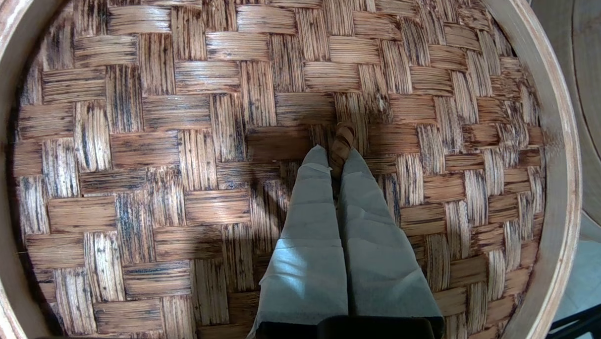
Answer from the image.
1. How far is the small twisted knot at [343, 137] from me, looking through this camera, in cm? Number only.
13.6
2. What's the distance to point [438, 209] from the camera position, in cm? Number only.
15.1
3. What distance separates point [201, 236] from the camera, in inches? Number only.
5.0
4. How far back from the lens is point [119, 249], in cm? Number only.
12.5
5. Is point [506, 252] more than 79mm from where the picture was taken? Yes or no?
Yes
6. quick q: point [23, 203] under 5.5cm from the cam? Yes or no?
No
